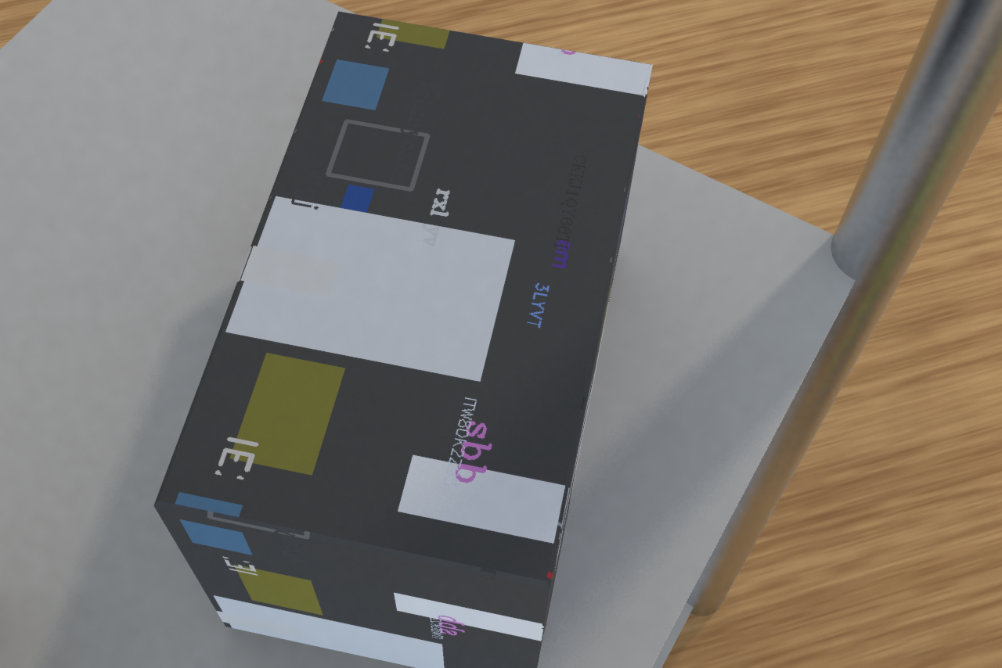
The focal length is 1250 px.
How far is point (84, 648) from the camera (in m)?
0.272
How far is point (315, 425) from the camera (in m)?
0.220
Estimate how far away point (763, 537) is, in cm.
58.9
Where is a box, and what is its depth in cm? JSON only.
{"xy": [412, 350], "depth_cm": 22.8}
